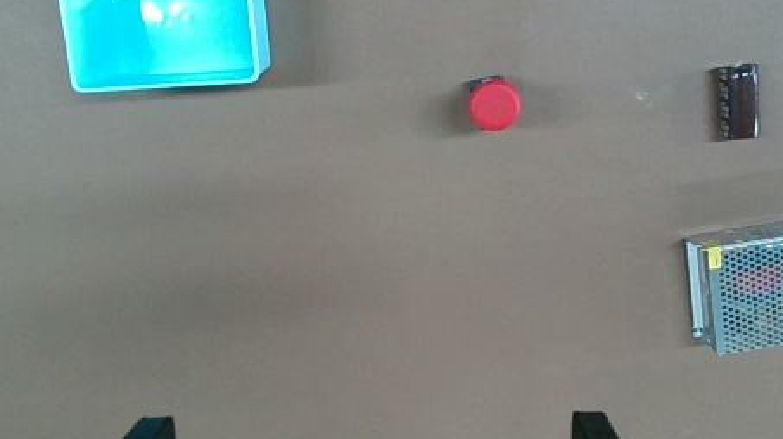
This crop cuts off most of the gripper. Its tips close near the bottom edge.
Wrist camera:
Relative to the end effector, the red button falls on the right.
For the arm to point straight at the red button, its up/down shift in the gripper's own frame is 89 millimeters up.
